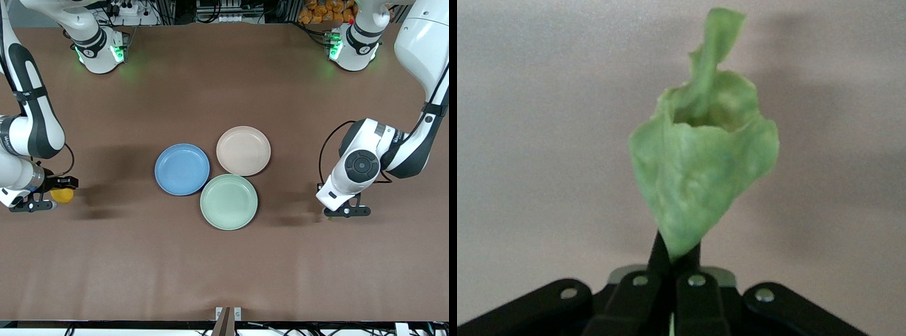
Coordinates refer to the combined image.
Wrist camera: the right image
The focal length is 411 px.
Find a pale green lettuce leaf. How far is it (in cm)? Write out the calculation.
Pixel: (703, 164)
Edges: (657, 105), (765, 174)
Apparent size = √((765 − 657)² + (174 − 105)²) = 128 px
Actual size ≈ 4.1 cm
Depth = focal length × actual size / apparent size = 411 × 4.1 / 128 = 13.2 cm
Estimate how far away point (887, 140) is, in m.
0.221
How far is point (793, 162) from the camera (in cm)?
23.2
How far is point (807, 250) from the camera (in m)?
0.244
